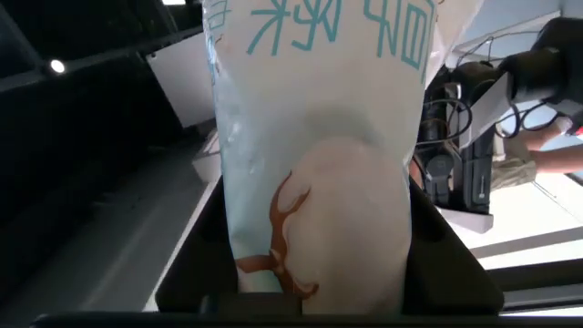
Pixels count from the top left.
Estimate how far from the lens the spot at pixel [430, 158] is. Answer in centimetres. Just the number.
56.9
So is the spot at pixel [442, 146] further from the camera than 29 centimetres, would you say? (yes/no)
yes
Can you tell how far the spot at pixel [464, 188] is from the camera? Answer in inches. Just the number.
23.5
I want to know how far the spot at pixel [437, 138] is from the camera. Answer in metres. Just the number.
0.544
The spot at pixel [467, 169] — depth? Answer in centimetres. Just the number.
57.6
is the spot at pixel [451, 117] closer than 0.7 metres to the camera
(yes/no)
yes
